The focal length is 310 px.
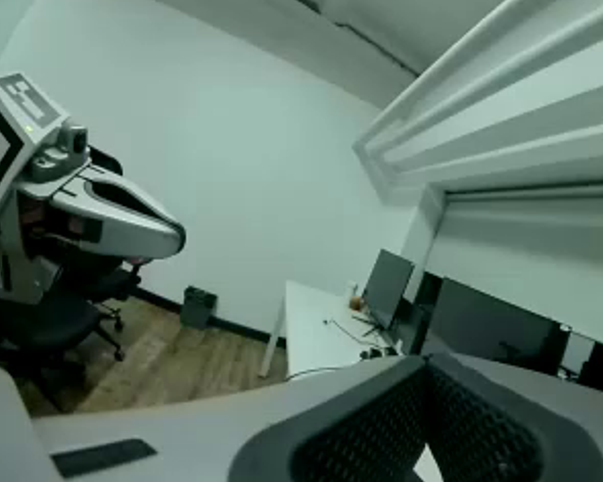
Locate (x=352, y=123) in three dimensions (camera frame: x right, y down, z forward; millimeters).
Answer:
(458, -1166, 2956)

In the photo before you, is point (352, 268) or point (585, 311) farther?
point (352, 268)

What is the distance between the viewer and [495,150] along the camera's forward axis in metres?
1.418

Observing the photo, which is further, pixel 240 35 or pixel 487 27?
pixel 240 35

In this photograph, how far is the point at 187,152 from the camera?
2909mm

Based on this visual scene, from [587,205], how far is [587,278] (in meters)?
0.323

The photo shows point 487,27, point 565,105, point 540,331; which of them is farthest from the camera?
point 565,105

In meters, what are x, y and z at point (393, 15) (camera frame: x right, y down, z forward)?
(0.737, -2.210, 2.499)

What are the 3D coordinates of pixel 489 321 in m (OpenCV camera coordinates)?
(0.519, 0.251, 0.771)

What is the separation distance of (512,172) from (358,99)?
211.5 cm

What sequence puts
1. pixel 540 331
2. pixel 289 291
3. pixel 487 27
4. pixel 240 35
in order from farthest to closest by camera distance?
pixel 240 35 → pixel 289 291 → pixel 487 27 → pixel 540 331

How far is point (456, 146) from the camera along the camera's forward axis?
1724mm

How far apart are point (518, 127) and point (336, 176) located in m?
1.962

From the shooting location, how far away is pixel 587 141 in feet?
2.433

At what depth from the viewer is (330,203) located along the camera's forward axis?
2.995m

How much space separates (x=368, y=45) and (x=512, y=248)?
2.736m

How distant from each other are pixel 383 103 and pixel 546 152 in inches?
90.51

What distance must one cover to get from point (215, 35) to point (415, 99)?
2386 millimetres

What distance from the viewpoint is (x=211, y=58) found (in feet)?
9.363

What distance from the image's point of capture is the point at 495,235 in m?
1.456

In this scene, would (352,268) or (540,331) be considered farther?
(352,268)

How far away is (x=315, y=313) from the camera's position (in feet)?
6.116

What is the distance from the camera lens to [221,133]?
2.910 meters
